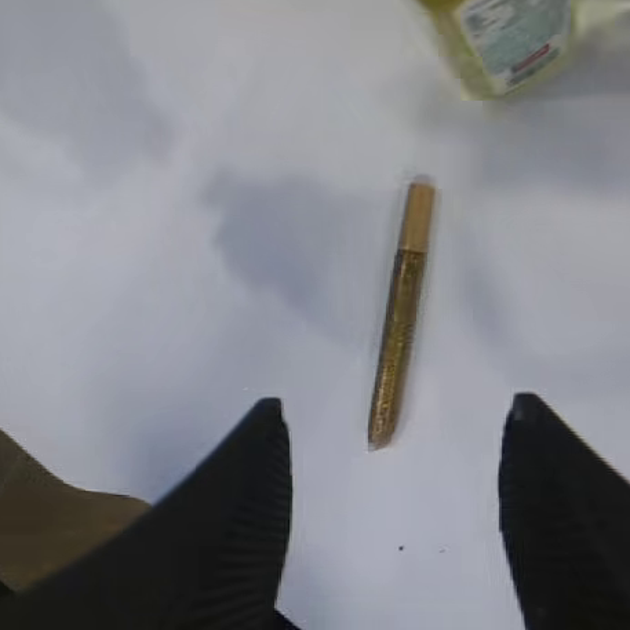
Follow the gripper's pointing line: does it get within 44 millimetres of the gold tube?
No
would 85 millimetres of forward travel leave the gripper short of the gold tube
Yes
